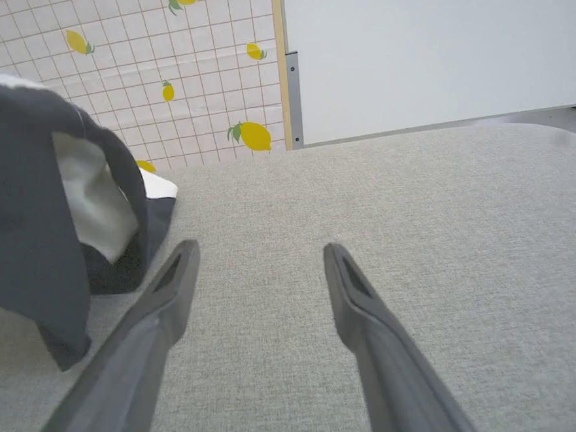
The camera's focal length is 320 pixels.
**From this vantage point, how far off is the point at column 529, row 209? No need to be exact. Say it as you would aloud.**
Twenty-seven centimetres

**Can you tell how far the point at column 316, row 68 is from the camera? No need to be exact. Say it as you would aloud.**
Ninety-nine centimetres

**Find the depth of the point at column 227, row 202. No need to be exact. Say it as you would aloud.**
Thirty centimetres

